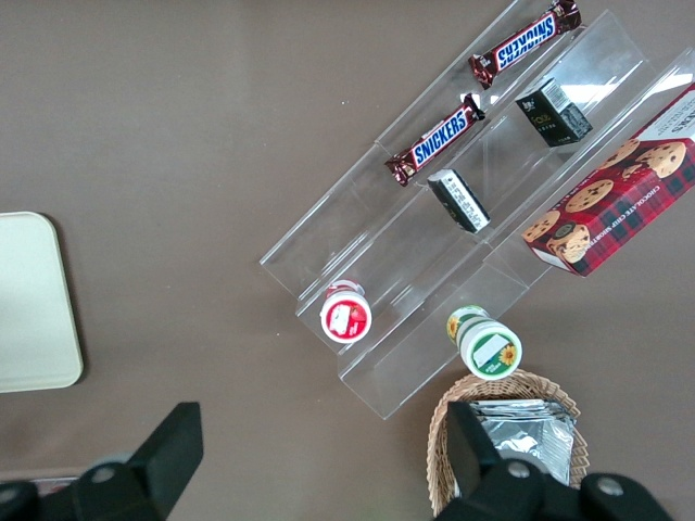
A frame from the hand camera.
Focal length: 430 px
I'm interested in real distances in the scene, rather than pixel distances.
pixel 265,452 ↔ pixel 205,426 distance - 0.097 m
measured depth of pixel 205,426 - 0.639 m
depth at pixel 265,452 - 0.647 m
pixel 190,84 → pixel 428,372 length - 0.479 m
distance from camera to pixel 339,164 - 0.586 m
pixel 280,432 vs pixel 617,203 closest - pixel 617,203
